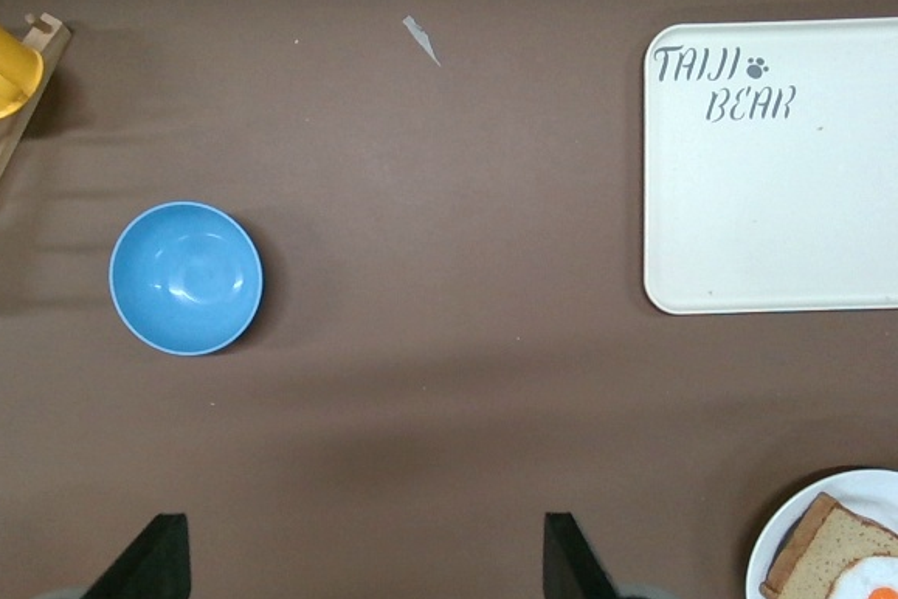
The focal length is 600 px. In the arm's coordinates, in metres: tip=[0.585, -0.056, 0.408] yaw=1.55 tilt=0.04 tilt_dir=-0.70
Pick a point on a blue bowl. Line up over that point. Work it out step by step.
Blue bowl: pixel (186, 275)
Where the gripper would land: (406, 314)
Offset right in the picture ≈ -0.203 m
Offset up in the picture ≈ 0.043 m
Picture right, in the arm's axes = (cos(yaw), sin(yaw)) = (cos(1.55), sin(1.55)) = (0.021, 1.000)
Picture up, in the arm's axes = (-sin(yaw), cos(yaw)) = (-1.000, 0.021)
Move = offset right × picture right + offset up × picture up = -0.203 × (0.021, 1.000) + 0.043 × (-1.000, 0.021) = (-0.047, -0.202) m
New position = tip + move = (0.585, -0.056) + (-0.047, -0.202) = (0.538, -0.258) m
Distance to move = √((-0.047)² + (-0.202)²) = 0.207 m
Lined up already (within 0.02 m)? 0.207 ≥ 0.02, so no
